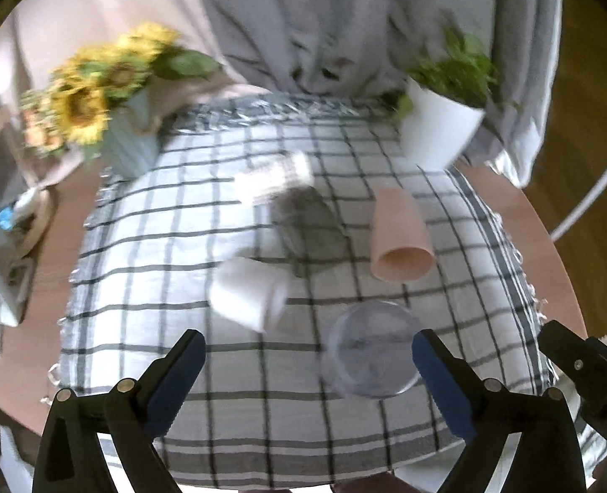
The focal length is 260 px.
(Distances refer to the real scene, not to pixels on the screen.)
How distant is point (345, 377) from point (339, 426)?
12.9 cm

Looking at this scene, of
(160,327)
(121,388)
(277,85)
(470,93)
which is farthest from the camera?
(277,85)

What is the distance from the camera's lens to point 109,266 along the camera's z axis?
0.300 metres

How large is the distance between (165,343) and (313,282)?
0.191 metres

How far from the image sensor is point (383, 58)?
38.6cm

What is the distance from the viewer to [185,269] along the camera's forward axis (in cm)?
30.4

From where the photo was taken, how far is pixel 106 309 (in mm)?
266

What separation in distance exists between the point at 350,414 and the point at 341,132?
0.472m

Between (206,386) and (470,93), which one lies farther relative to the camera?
(470,93)

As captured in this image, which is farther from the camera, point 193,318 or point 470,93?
point 470,93

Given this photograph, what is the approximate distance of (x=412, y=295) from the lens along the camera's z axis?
0.294 m

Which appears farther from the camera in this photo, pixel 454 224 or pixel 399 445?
pixel 454 224

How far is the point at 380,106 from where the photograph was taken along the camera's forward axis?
49.2cm

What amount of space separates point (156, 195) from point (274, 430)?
38.2 centimetres

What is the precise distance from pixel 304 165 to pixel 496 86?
42.7 centimetres

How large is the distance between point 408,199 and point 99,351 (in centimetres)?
44.5

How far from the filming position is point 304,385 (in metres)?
0.237

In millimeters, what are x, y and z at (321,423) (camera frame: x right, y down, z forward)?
(17, 177, 214)

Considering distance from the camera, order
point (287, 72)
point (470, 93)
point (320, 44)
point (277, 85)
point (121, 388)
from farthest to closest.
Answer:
point (277, 85)
point (287, 72)
point (320, 44)
point (470, 93)
point (121, 388)

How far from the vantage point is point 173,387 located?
2.87 inches

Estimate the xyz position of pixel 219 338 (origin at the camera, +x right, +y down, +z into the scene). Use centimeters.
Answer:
(-9.3, 10.0, 26.1)

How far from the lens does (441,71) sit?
27.4 cm

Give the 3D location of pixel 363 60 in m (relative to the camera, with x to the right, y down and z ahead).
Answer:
(0.106, -0.342, 0.372)
